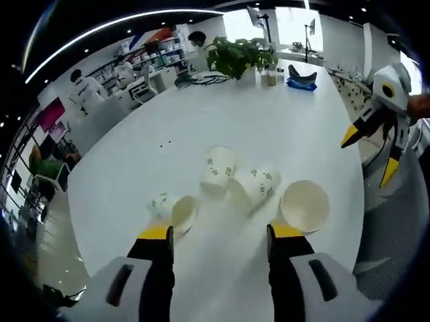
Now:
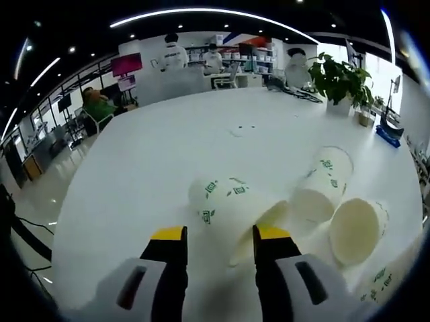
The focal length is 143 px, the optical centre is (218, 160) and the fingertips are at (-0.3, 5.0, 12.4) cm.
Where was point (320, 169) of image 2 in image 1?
[206, 166]
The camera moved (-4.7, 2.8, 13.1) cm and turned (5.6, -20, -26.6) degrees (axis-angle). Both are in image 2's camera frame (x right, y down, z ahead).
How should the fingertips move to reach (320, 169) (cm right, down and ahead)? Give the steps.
In image 1: (206, 166)
Lens distortion: too large to triangulate
Depth by eye ≈ 13.3 cm
Right of the camera ≈ 11.6 cm
Down from the camera ≈ 1.1 cm
Offset = (right, down, depth) - fingertips = (11.6, 1.1, 13.3) - (-0.3, 5.0, 12.4) = (11.9, -3.9, 0.9) cm
Between the fingers? no
